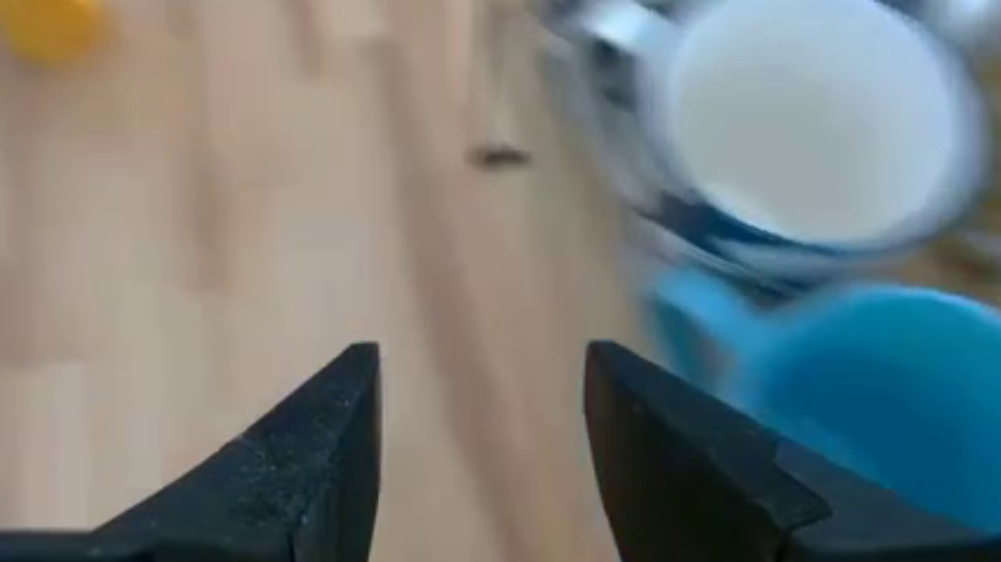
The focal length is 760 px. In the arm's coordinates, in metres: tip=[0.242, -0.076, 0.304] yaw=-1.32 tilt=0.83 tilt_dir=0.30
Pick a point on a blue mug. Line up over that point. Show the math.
Blue mug: at (945, 410)
Where the gripper would land: (468, 550)
Offset right in the image ≈ 0.131 m
Offset up in the image ≈ 0.019 m
Image right, in the arm's axes = (cos(yaw), sin(yaw)) = (cos(-1.32), sin(-1.32)) = (0.248, -0.969)
Image up, in the arm's axes = (-sin(yaw), cos(yaw)) = (0.969, 0.248)
Move = offset right · image right + offset up · image up = 0.131 · (0.248, -0.969) + 0.019 · (0.969, 0.248) = (0.051, -0.122) m
Goal = tip + move = (0.242, -0.076) + (0.051, -0.122) = (0.293, -0.198) m
Length of the move = √(0.051² + (-0.122)²) = 0.132 m
Lined up already (within 0.02 m)? 0.132 ≥ 0.02, so no
